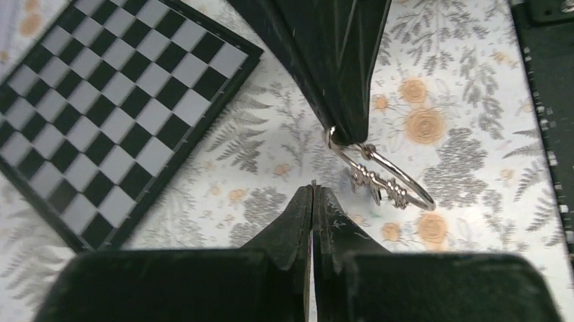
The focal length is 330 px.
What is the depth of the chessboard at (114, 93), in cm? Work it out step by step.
Real span ≈ 31.3 cm
Endpoints: (32, 204), (182, 3)
Span in pixels = √((182 - 32)² + (204 - 3)²) = 251 px
Distance = focal length × real span / span in pixels = 330 × 31.3 / 251 = 41.2 cm
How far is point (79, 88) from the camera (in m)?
0.423
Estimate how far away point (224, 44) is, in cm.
39.6
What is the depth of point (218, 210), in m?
0.367
